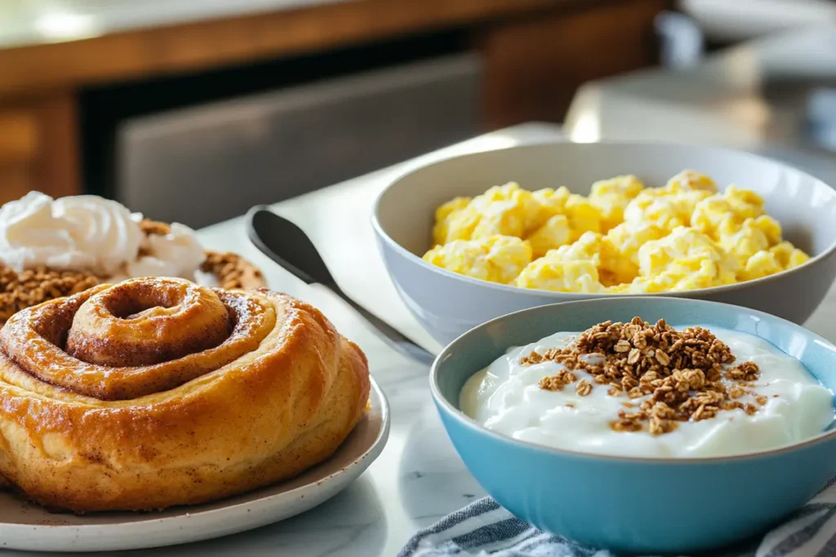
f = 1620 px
(1) Is the camera closer to point (125, 331) than to the scrambled egg at (615, 237)?
Solution: Yep.
(2) What depth does the camera see the granola cluster at (655, 373) at? Say it as you would aloud.
Solution: Fifty centimetres.
(3) How far away does point (767, 387) sit from the point where this was shot? Say it as you would aloud.
Solution: Fifty centimetres.
